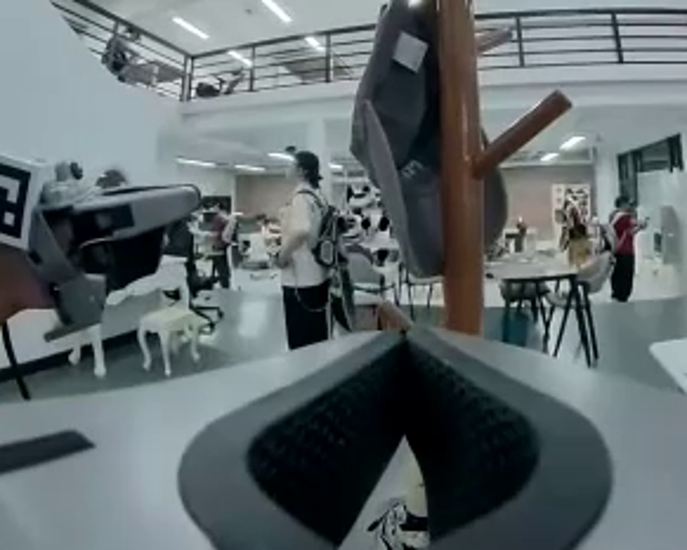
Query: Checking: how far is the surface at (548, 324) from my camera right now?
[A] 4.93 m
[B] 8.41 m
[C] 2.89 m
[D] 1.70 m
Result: [C] 2.89 m
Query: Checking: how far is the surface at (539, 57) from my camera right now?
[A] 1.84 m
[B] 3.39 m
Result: [B] 3.39 m
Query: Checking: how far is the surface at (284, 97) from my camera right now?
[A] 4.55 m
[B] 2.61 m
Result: [A] 4.55 m
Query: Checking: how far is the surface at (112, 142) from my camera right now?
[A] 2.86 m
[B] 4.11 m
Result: [A] 2.86 m
